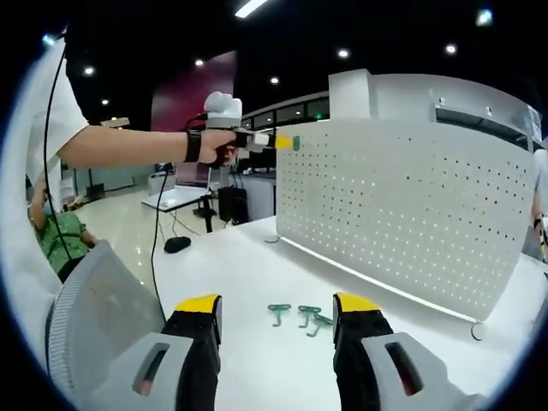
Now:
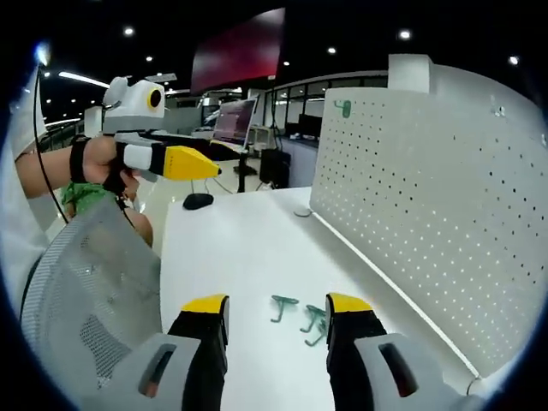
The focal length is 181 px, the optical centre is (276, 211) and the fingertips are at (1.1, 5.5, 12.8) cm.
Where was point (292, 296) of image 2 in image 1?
[285, 303]
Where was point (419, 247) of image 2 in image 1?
[386, 244]
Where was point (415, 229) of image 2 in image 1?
[379, 230]
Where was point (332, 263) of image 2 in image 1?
[311, 273]
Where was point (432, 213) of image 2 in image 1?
[390, 213]
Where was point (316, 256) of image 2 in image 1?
[295, 271]
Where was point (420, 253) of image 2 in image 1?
[389, 248]
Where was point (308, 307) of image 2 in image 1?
[300, 308]
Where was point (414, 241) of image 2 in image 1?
[381, 240]
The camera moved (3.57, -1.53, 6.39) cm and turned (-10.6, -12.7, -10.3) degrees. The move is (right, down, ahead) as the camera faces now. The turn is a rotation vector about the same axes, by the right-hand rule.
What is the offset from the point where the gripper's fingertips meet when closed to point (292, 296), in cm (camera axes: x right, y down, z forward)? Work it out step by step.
Same point in image 1: (285, 303)
Lens distortion: too large to triangulate
Estimated depth ≈ 28.1 cm
Right of the camera ≈ 2.7 cm
Down from the camera ≈ 14.4 cm
From the fingertips = (right, down, depth) - fingertips = (2.7, 14.4, 28.1) - (1.1, 5.5, 12.8) = (1.6, 8.9, 15.3) cm
Would closing now pinch that exact spot? no
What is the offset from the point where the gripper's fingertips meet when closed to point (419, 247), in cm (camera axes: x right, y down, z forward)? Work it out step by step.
Same point in image 1: (386, 244)
Lens distortion: too large to triangulate
Estimated depth ≈ 24.3 cm
Right of the camera ≈ 25.2 cm
Down from the camera ≈ 6.4 cm
From the fingertips = (right, down, depth) - fingertips = (25.2, 6.4, 24.3) - (1.1, 5.5, 12.8) = (24.1, 0.9, 11.5) cm
Would closing now pinch that exact spot? no
